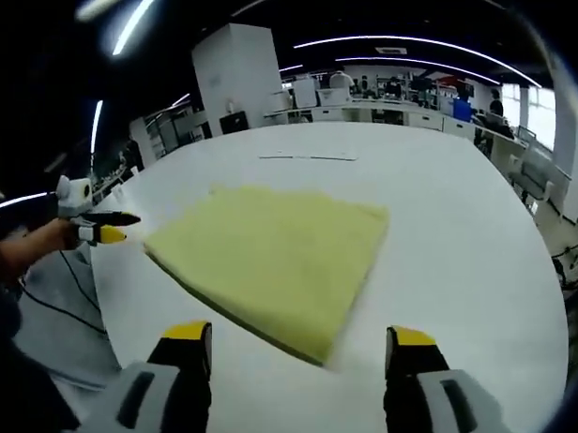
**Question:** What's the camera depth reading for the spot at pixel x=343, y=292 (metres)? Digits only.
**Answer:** 0.171

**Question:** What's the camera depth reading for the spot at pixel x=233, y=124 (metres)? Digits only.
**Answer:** 2.552

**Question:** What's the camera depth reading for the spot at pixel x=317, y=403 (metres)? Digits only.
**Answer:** 0.094

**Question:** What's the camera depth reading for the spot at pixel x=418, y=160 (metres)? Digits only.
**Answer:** 0.415

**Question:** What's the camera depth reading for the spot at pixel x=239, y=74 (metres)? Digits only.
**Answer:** 2.242

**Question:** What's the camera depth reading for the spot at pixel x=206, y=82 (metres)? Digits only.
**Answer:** 2.490

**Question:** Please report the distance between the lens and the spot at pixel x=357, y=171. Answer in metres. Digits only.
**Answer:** 0.395

